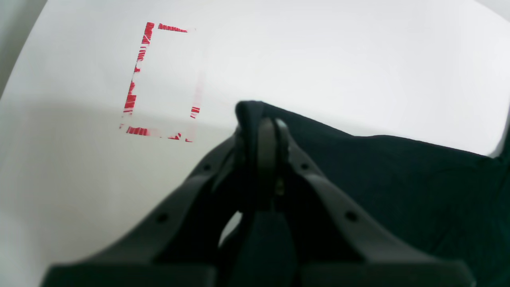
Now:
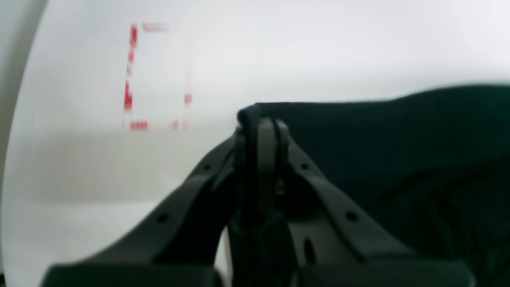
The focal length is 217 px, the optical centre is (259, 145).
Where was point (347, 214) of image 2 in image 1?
on the gripper
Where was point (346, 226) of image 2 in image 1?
on the gripper
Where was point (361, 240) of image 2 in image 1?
on the gripper
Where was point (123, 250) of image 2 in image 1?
on the gripper
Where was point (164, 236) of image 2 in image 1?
on the gripper
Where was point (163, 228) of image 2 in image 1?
on the gripper
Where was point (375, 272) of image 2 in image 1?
on the gripper
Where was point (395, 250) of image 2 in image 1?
on the gripper
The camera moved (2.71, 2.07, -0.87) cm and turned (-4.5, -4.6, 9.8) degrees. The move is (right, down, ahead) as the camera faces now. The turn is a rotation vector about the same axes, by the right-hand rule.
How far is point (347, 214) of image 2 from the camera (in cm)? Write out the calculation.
Same point in image 1: it moves with the camera, so can't triangulate
Estimated depth ~ 6.6 cm
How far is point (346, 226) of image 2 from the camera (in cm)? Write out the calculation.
Same point in image 1: it moves with the camera, so can't triangulate
Estimated depth ~ 6.0 cm
